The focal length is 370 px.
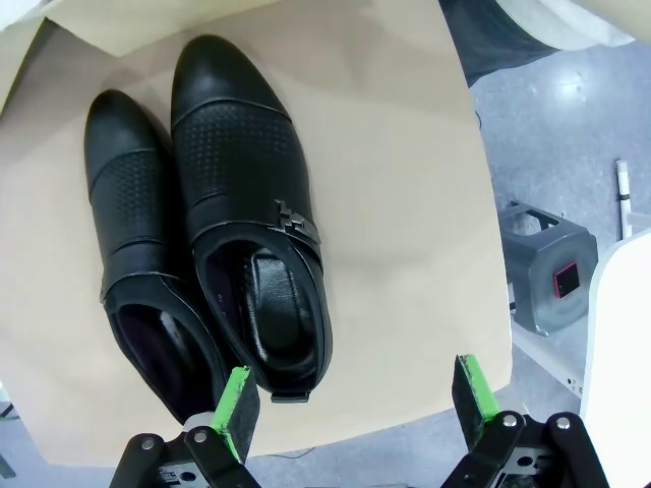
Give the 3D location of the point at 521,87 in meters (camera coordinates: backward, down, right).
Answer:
(-1.106, -0.597, 0.710)

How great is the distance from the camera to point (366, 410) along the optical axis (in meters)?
0.331

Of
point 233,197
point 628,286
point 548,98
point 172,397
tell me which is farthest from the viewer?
point 548,98

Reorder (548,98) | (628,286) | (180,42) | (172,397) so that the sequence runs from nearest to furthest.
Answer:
(172,397) → (180,42) → (628,286) → (548,98)

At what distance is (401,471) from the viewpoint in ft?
4.660

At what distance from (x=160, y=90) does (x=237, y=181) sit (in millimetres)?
138

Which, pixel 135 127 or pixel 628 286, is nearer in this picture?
pixel 135 127

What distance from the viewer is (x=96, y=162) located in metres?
0.239

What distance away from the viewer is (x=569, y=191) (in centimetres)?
118.3

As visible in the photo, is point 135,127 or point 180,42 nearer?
point 135,127

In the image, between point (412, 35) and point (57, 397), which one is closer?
point (412, 35)

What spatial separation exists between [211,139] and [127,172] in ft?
0.221

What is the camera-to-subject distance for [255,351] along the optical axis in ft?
0.761

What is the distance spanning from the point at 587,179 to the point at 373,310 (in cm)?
136.2

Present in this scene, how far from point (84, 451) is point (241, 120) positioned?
0.422 meters

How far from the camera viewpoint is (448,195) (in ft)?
0.974

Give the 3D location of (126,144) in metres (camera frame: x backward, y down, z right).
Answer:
(-0.236, -0.080, -0.145)

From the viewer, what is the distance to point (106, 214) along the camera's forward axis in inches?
9.10

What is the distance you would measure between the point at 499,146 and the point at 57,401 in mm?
1343

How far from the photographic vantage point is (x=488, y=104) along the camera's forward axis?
1.115 m

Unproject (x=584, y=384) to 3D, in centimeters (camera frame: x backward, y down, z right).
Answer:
(-34.5, 15.8, 31.2)

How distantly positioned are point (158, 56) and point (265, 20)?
97mm

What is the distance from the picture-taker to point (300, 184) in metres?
0.253
